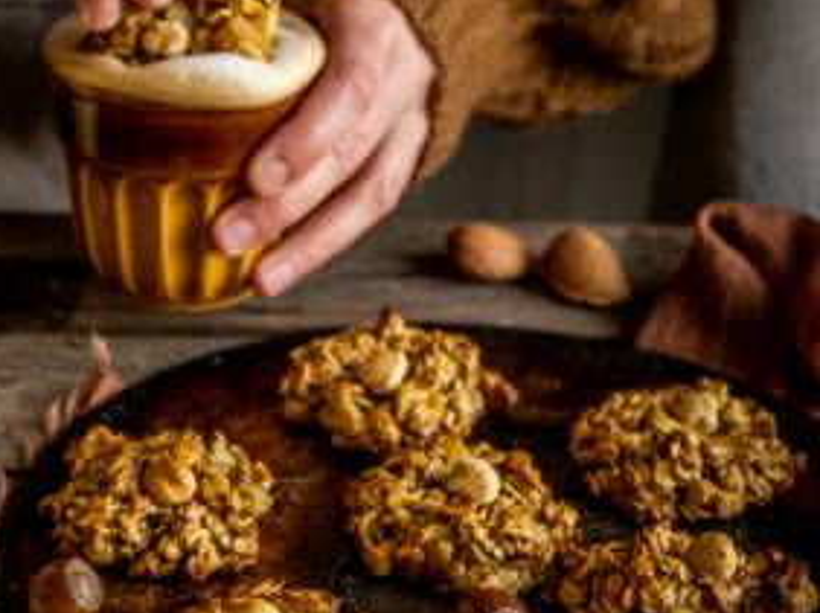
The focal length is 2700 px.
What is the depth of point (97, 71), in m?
0.802
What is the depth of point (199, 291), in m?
0.876
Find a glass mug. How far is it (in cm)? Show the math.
Location: (170, 155)
Edges: (126, 291), (286, 13)
Size in pixels = sqrt((286 - 126)^2 + (291 - 13)^2) = 321 px
Actual size ≈ 9.8 cm
Distance = focal length * actual size / size in pixels = 2700 * 9.8 / 321 = 82.4 cm
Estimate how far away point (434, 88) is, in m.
0.909
